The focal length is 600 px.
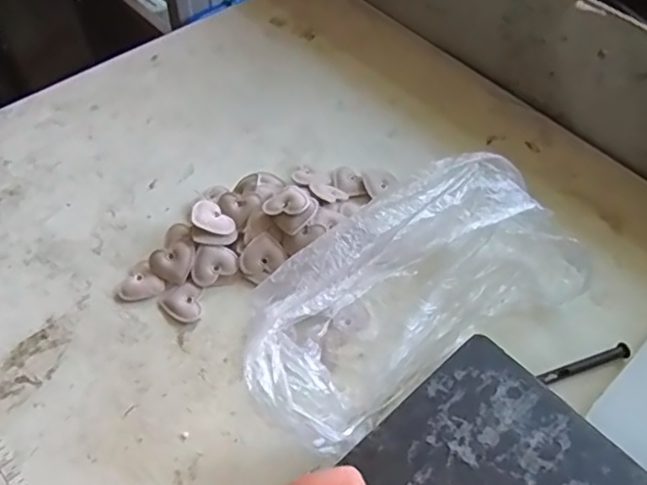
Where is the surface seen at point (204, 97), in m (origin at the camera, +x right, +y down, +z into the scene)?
(-0.106, -0.130, 0.532)

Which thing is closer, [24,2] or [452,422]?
[452,422]

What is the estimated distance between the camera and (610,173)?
491 millimetres

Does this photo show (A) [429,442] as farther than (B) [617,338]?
No

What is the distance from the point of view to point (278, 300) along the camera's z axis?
33.7 centimetres

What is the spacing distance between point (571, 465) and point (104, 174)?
1.287ft

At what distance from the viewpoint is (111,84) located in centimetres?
53.9

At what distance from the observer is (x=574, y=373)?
15.31 inches

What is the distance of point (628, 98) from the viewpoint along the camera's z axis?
47.6cm

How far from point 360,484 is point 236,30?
1.533 ft

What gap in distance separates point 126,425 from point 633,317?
34.5 cm

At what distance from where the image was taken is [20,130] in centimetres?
50.8

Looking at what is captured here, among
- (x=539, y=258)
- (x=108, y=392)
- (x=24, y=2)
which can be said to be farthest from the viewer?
(x=24, y=2)

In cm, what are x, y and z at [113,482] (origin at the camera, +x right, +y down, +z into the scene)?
(-12.2, 14.0, 34.7)

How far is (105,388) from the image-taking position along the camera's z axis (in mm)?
380

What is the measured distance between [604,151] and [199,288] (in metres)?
0.361

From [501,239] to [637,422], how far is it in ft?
0.497

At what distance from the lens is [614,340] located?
0.401 meters

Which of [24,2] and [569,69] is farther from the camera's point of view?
[24,2]

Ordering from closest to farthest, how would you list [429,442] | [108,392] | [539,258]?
1. [429,442]
2. [108,392]
3. [539,258]

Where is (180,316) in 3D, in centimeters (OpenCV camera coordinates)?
(-9.8, 5.0, 40.8)

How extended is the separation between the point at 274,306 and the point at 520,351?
17.4 centimetres

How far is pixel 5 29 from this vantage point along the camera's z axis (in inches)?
36.61
